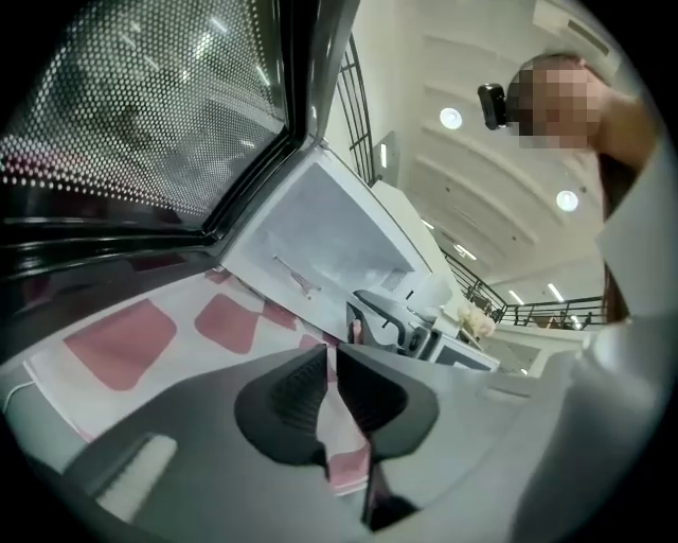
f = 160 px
- the spot at pixel <403, 140> camera range (m): 3.53
- the spot at pixel <377, 291> camera range (m): 0.37
- the spot at pixel <242, 272> camera range (m): 0.22
- the spot at pixel <408, 192> camera range (m): 5.31
- the spot at pixel <272, 308> camera range (m): 0.25
- the spot at pixel <471, 263> camera range (m): 4.94
